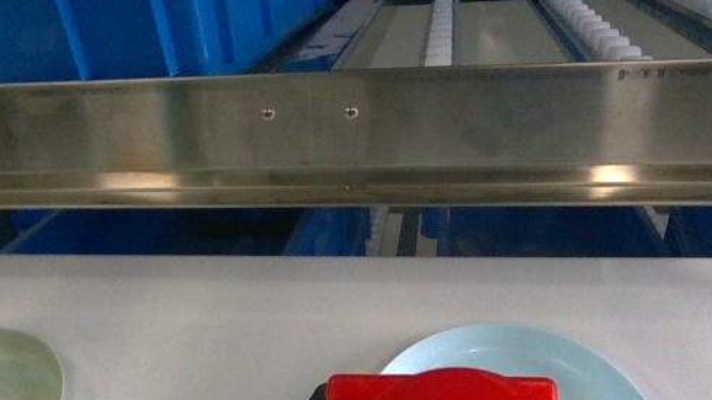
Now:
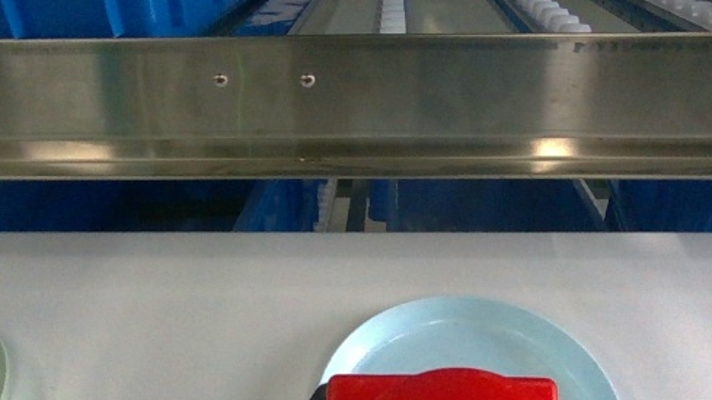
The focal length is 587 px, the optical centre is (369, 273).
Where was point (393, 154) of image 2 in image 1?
[437, 182]
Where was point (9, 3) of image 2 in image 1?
[77, 48]
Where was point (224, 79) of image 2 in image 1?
[272, 113]
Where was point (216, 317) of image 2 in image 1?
[263, 340]
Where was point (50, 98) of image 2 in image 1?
[112, 133]
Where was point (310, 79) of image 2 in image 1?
[354, 111]
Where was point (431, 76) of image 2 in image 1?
[473, 106]
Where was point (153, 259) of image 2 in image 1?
[206, 282]
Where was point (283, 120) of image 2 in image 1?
[328, 150]
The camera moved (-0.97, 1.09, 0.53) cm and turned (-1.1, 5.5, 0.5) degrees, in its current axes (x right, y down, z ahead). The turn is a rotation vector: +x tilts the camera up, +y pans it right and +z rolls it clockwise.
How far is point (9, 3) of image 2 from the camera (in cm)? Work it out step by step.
Match in image 1: (77, 48)
Lens distortion: small
Corrected for the turn = (77, 48) rotated by (1.1, -5.5, -0.5) degrees = (-2, 25)
Shift in y = 25 - 3 = 22 px
Pixels from centre = 25 - 273 = -248 px
Depth = (focal length * move down - pixels from centre * move ahead) / shift = (587 * 1.09 - (-248) * 0.53) / 22 = (639.83 - (-131.44)) / 22 = 771.27 / 22 = 35.1 cm
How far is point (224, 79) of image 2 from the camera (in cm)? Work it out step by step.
Match in image 1: (272, 113)
Lens distortion: small
Corrected for the turn = (272, 113) rotated by (1.1, -5.5, -0.5) degrees = (211, 98)
Shift in y = 98 - 79 = 19 px
Pixels from centre = 98 - 273 = -175 px
Depth = (focal length * move down - pixels from centre * move ahead) / shift = (587 * 1.09 - (-175) * 0.53) / 19 = (639.83 - (-92.75)) / 19 = 732.58 / 19 = 38.6 cm
